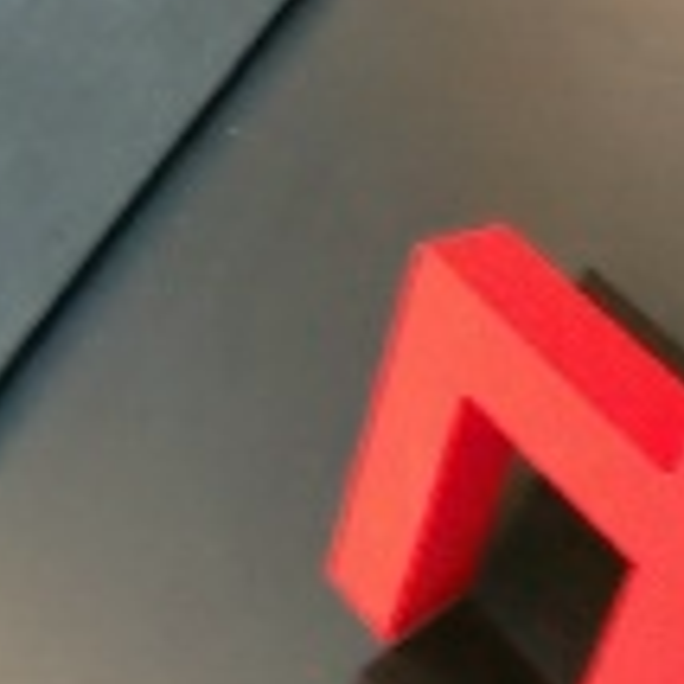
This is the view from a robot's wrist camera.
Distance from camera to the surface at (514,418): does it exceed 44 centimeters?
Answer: Nope.
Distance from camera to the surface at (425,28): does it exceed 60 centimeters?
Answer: Nope.
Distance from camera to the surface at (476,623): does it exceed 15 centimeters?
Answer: Yep.
